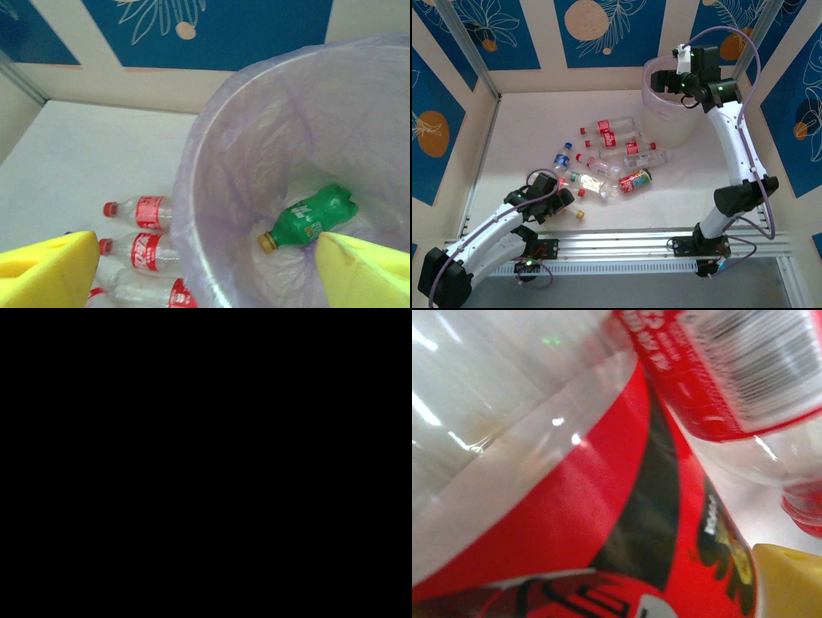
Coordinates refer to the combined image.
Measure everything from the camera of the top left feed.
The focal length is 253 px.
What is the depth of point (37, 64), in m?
0.674
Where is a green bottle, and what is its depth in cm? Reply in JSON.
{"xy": [308, 221], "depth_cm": 37.3}
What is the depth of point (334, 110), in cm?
29.4
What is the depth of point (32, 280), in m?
0.061
